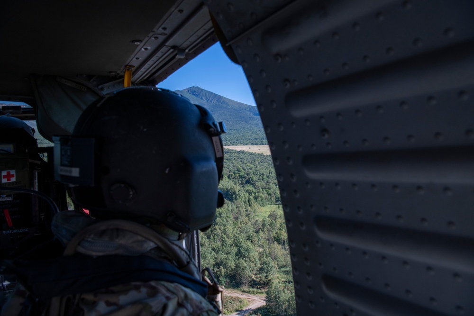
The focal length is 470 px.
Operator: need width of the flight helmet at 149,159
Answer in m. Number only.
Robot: 0.252
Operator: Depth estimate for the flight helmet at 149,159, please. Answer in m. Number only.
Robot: 0.872
